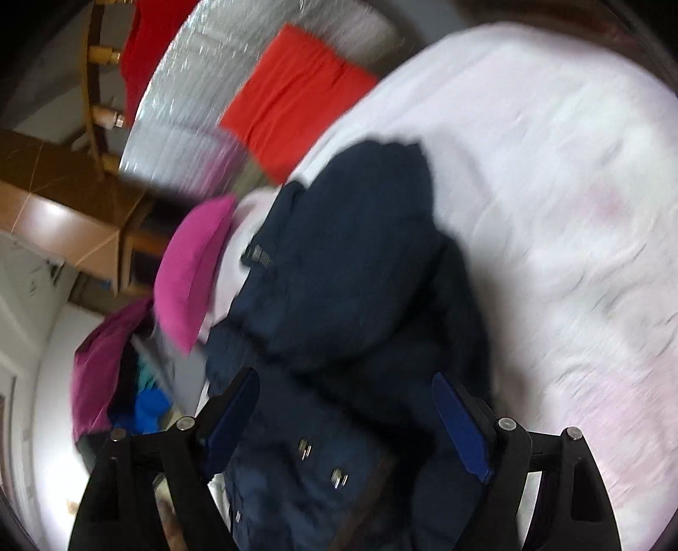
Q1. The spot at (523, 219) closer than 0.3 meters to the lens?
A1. Yes

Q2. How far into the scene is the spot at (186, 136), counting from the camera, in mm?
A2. 666 millimeters

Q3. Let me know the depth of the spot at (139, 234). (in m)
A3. 0.754 meters

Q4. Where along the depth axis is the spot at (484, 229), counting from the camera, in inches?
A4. 6.7 inches

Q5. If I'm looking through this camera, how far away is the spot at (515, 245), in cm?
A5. 14.8 centimeters

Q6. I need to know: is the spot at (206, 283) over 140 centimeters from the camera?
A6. No

